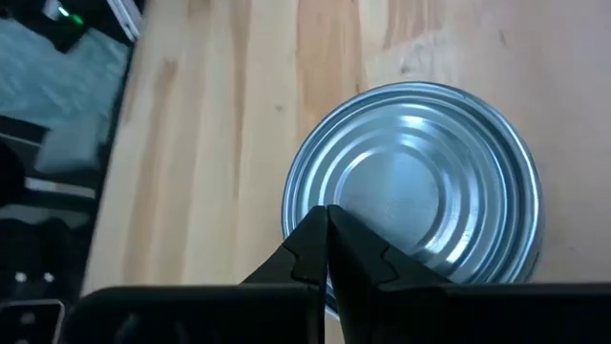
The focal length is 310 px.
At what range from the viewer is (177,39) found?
0.26m

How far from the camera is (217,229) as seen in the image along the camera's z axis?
171 millimetres

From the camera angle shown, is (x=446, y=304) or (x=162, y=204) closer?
(x=446, y=304)

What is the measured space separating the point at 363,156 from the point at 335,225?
0.04 metres

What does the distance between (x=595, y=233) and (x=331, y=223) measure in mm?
73

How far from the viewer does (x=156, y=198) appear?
21.4 cm

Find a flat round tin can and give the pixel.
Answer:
(411, 182)

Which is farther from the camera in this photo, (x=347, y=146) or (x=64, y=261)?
(x=64, y=261)

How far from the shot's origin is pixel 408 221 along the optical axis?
10.5cm

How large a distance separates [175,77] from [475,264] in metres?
0.24

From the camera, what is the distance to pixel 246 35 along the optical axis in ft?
0.67

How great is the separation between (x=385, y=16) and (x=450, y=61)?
42 millimetres

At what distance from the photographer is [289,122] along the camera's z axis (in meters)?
0.16

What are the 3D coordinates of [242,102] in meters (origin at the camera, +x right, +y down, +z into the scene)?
(-0.036, -0.042, 0.187)

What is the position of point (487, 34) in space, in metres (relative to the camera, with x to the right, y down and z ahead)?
(0.070, -0.052, 0.116)

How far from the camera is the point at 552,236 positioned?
9.0 cm

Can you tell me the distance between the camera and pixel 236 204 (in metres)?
0.17

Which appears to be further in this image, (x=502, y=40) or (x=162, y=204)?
(x=162, y=204)
